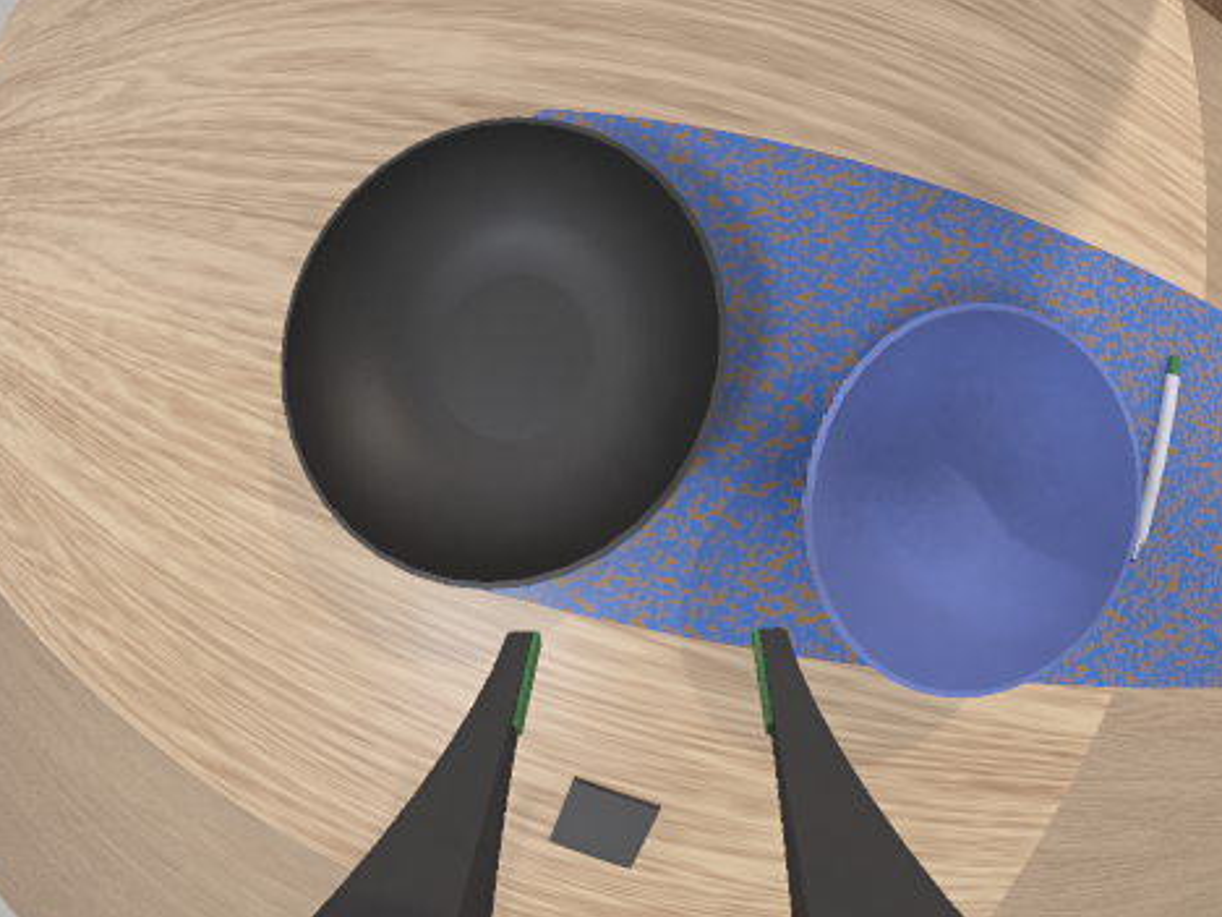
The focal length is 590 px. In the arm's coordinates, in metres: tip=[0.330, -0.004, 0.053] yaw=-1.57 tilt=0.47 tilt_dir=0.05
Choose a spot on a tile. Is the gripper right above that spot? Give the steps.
Tile: at (604, 824)
Spot straight below the gripper: (666, 547)
Offset right in the picture ≈ -0.038 m
Offset up in the picture ≈ -0.156 m
Picture right, in the arm's axes = (cos(yaw), sin(yaw)) = (cos(-1.57), sin(-1.57)) = (0.001, -1.000)
Picture up, in the arm's axes = (-sin(yaw), cos(yaw)) = (1.000, 0.001)
Move = offset right * picture right + offset up * picture up = -0.038 * (0.001, -1.000) + (-0.156) * (1.000, 0.001) = (-0.156, 0.038) m
Goal = tip + move = (0.330, -0.004) + (-0.156, 0.038) = (0.174, 0.034) m
Distance to move = sqrt((-0.156)^2 + 0.038^2) = 0.161 m
Lined up (within 0.02 m)? 0.161 >= 0.02, so no
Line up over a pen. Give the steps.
Pen: at (1158, 450)
Spot straight below the gripper: (666, 547)
Offset right in the picture ≈ 0.280 m
Offset up in the picture ≈ 0.040 m
Picture right, in the arm's axes = (cos(yaw), sin(yaw)) = (cos(-1.57), sin(-1.57)) = (0.001, -1.000)
Picture up, in the arm's axes = (-sin(yaw), cos(yaw)) = (1.000, 0.001)
Move = offset right * picture right + offset up * picture up = 0.280 * (0.001, -1.000) + 0.040 * (1.000, 0.001) = (0.040, -0.280) m
Goal = tip + move = (0.330, -0.004) + (0.040, -0.280) = (0.370, -0.284) m
Distance to move = sqrt(0.040^2 + (-0.280)^2) = 0.283 m
Lined up to begin with (within 0.02 m)? 0.283 >= 0.02, so no
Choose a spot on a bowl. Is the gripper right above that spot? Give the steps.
Bowl: at (505, 353)
Spot straight below the gripper: (666, 547)
Offset right in the picture ≈ -0.074 m
Offset up in the picture ≈ 0.092 m
Picture right, in the arm's axes = (cos(yaw), sin(yaw)) = (cos(-1.57), sin(-1.57)) = (0.001, -1.000)
Picture up, in the arm's axes = (-sin(yaw), cos(yaw)) = (1.000, 0.001)
Move = offset right * picture right + offset up * picture up = -0.074 * (0.001, -1.000) + 0.092 * (1.000, 0.001) = (0.092, 0.074) m
Goal = tip + move = (0.330, -0.004) + (0.092, 0.074) = (0.422, 0.070) m
Distance to move = sqrt(0.092^2 + 0.074^2) = 0.118 m
Lined up (within 0.02 m)? 0.118 >= 0.02, so no
